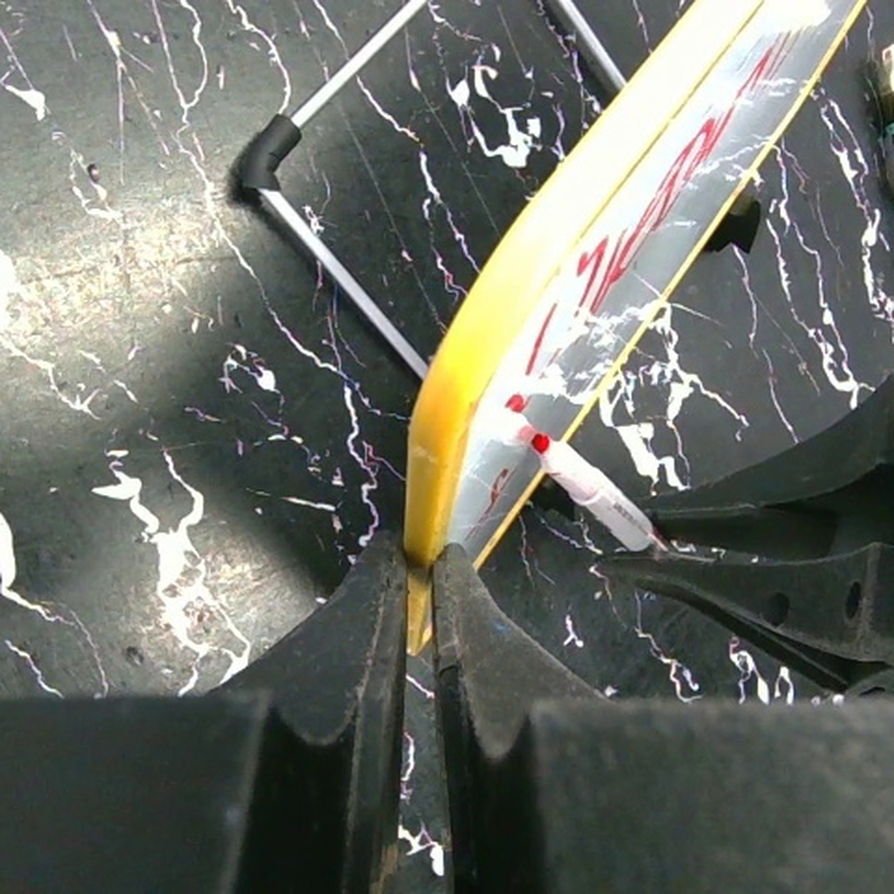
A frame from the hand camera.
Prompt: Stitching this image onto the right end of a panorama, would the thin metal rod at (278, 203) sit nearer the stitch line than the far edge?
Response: Yes.

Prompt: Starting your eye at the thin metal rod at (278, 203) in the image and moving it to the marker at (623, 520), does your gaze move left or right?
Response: Right.

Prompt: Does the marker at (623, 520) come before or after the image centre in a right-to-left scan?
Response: Before.

